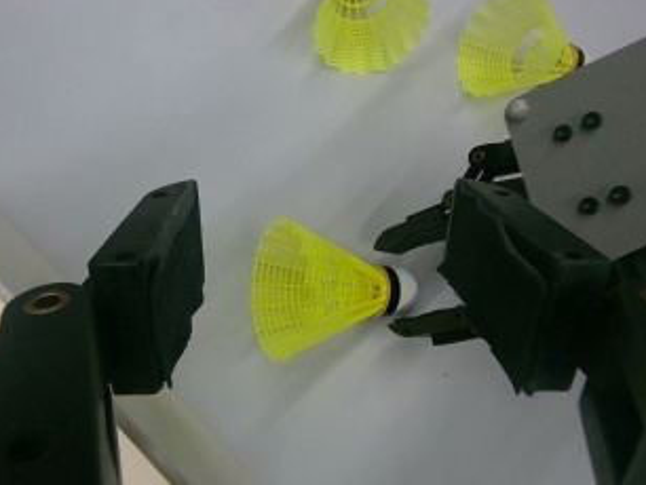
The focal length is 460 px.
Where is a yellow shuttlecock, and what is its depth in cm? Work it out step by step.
Position in the image: (370, 26)
Endpoints: (315, 26), (425, 26)
Apparent span = 425 - 315 = 110 px
Real span: about 6.3 cm
Depth = focal length * real span / apparent span = 460 * 6.3 / 110 = 26.3 cm
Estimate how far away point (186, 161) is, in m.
0.253
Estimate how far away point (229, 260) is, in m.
0.242
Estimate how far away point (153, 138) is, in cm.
25.3
